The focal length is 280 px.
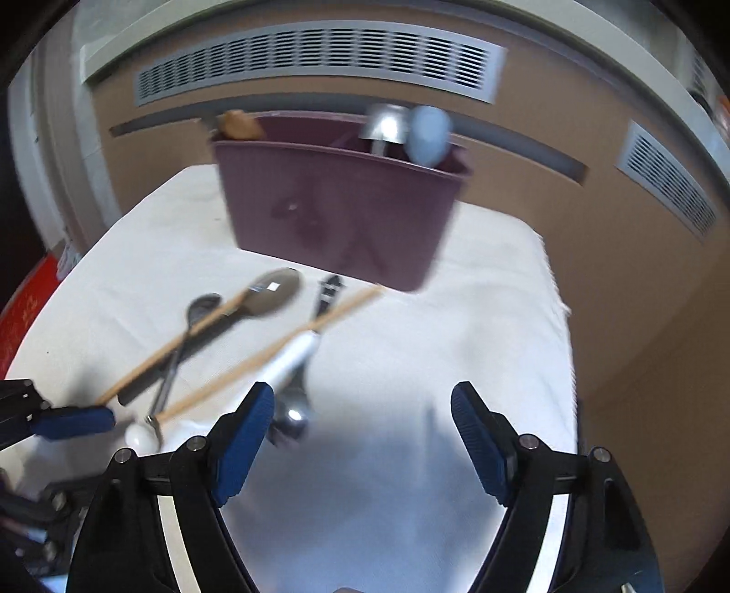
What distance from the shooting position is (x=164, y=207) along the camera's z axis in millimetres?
281

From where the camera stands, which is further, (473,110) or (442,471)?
(473,110)

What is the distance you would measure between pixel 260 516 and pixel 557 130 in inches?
17.54

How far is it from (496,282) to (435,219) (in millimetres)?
105

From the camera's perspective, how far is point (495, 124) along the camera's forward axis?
0.819 feet

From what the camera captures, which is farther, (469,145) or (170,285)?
(469,145)

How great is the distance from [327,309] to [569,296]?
0.427 metres

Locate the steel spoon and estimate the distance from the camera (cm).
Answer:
(292,410), 14.6 cm

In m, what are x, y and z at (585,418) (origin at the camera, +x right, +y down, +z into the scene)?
(0.627, 0.309, 0.563)

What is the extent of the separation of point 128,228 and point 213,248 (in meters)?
0.167

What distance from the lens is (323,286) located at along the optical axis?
8.51 inches

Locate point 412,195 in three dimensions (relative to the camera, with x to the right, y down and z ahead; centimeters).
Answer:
(2.9, -6.7, 15.5)

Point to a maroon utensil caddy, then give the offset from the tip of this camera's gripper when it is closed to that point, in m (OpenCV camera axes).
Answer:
(342, 214), offset (-0.015, -0.100, 0.050)

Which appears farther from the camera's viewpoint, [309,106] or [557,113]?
[309,106]

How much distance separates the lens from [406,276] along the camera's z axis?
0.208 metres

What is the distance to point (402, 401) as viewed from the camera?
6.36 inches

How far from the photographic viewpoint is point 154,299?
19.1 centimetres

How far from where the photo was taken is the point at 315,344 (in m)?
0.182

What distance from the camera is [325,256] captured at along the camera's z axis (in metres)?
0.214
